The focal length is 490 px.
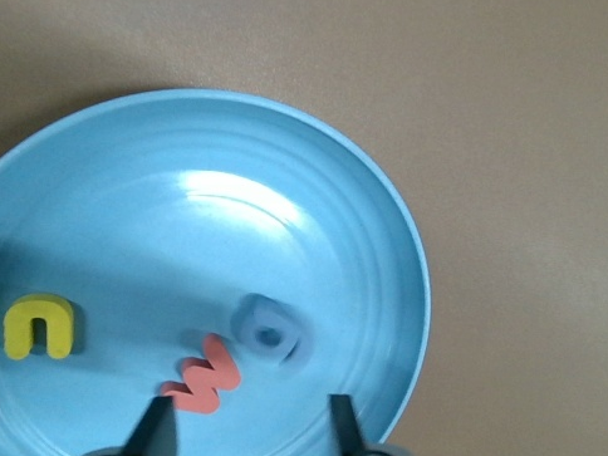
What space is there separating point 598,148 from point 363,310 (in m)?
0.154

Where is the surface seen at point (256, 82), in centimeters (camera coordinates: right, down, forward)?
(-1.9, -5.7, 19.2)

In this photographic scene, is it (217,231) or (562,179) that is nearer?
(217,231)

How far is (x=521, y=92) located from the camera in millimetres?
235

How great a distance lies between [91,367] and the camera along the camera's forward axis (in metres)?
0.189

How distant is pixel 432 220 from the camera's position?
0.769 ft

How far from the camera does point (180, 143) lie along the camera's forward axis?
0.582 ft

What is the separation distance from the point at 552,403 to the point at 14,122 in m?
0.316

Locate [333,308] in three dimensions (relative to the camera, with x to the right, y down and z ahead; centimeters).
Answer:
(1.3, 3.6, 21.9)

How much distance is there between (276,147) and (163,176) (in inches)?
1.74

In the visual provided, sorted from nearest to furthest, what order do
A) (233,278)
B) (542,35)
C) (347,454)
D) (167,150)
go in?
(347,454)
(167,150)
(233,278)
(542,35)

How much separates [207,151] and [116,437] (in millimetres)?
126

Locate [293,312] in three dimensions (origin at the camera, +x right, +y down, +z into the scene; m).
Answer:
(-0.005, 0.037, 0.215)

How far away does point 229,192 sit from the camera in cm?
19.3

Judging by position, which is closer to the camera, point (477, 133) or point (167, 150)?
point (167, 150)

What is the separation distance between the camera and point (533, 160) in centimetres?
24.6

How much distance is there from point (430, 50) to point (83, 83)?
0.142 metres

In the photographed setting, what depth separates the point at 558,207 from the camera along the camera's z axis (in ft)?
0.851

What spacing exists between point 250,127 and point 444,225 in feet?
0.362

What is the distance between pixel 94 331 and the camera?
0.187 metres

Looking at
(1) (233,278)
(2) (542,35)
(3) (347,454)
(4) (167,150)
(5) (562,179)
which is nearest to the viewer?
(3) (347,454)

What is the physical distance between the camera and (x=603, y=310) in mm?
290

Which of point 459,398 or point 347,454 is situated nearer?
point 347,454
